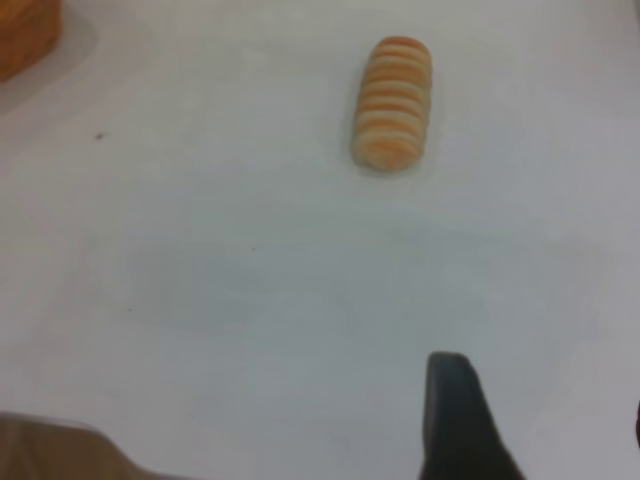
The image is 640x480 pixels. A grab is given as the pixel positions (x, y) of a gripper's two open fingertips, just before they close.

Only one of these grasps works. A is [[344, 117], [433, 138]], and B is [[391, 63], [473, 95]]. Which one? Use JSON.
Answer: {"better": "A", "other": "finger_hits_object"}

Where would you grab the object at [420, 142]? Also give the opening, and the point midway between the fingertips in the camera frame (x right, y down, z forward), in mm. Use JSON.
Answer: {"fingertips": [[345, 101], [438, 117]], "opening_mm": 85, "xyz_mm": [70, -123, 552]}

